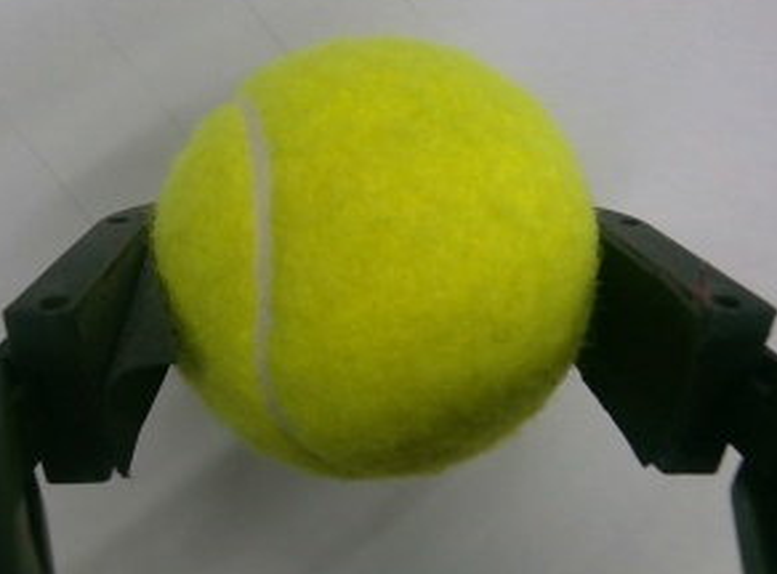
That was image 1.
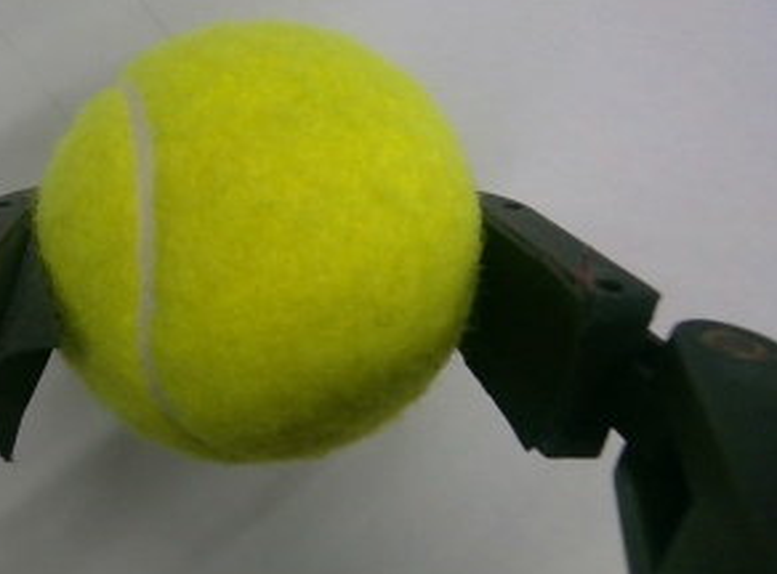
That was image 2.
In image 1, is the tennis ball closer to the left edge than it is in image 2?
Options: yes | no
no
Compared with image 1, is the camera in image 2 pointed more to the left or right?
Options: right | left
right
